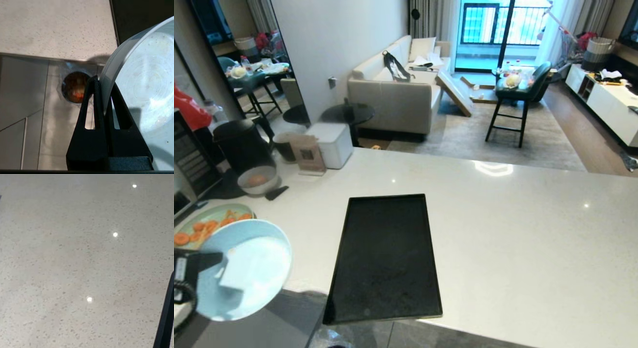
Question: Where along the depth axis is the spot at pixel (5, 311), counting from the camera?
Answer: Looking through the camera, the spot at pixel (5, 311) is about 46.2 cm away.

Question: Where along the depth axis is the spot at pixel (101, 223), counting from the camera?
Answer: Looking through the camera, the spot at pixel (101, 223) is about 54.8 cm away.

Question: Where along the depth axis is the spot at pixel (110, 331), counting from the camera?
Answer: Looking through the camera, the spot at pixel (110, 331) is about 38.2 cm away.

